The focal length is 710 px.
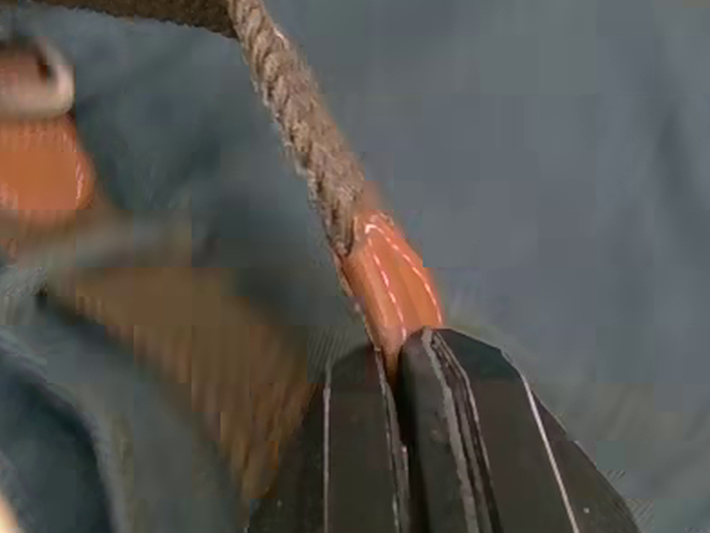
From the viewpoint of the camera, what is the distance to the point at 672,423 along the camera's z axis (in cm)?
15.5

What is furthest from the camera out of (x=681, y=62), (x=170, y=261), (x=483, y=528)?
(x=681, y=62)

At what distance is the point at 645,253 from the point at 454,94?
6.6cm

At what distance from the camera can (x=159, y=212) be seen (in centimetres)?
16.2

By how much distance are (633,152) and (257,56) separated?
0.119 m

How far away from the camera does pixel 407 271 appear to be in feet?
0.303

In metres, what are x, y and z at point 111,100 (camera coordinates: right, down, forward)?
(-0.060, -0.041, 0.177)

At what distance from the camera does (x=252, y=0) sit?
11.2cm

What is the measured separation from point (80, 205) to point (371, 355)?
0.340ft

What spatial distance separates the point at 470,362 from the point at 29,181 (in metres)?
0.119

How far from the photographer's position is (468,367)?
7.5cm

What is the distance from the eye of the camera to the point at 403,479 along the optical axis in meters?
0.064

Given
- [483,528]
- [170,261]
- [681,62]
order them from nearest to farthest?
[483,528] < [170,261] < [681,62]

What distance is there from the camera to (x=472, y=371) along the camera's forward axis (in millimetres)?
74

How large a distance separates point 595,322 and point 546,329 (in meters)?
0.012

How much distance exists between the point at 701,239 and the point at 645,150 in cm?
2.8

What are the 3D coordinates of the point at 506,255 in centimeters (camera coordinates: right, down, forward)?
(3.7, -0.3, 17.4)

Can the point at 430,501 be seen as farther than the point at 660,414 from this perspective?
No

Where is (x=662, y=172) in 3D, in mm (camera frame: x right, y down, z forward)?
(80, -25, 185)

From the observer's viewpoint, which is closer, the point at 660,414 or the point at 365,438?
the point at 365,438

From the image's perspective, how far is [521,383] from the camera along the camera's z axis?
7.2cm

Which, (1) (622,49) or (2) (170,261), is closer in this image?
(2) (170,261)

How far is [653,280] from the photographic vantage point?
0.562 feet
